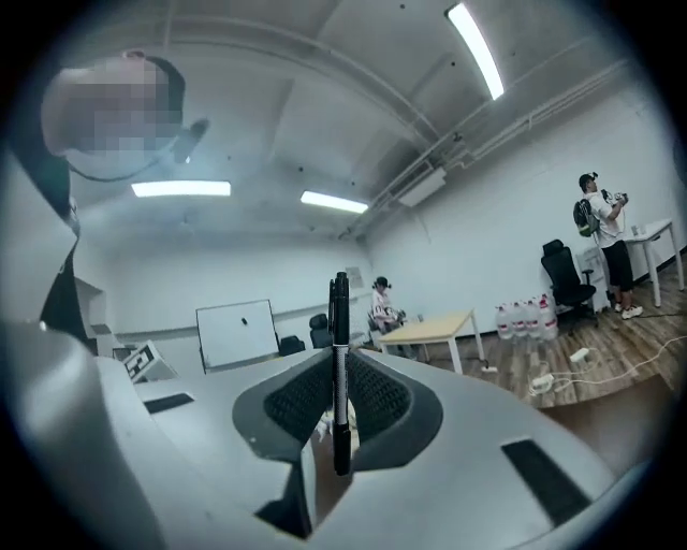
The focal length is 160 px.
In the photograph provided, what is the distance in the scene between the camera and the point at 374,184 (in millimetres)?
3108

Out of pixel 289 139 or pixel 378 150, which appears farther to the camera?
pixel 378 150

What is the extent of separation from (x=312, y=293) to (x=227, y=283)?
166.7cm

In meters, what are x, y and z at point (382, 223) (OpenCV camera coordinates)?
(1.016, -1.237, 4.054)

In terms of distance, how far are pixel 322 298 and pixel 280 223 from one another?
1804 millimetres

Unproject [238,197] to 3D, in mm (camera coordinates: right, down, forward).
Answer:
(-1801, -1284, 2370)

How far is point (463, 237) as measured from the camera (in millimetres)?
2549

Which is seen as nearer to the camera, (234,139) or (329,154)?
(234,139)

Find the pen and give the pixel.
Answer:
(339,356)

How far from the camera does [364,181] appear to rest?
2959 mm

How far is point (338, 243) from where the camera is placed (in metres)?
4.12

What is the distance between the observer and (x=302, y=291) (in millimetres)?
3234

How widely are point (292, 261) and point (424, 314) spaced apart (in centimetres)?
306.9

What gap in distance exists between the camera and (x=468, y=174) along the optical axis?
89.10 inches

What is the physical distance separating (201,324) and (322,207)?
3135mm

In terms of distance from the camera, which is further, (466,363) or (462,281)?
(462,281)

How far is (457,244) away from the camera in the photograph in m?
2.64

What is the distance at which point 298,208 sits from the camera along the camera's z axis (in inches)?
124.93
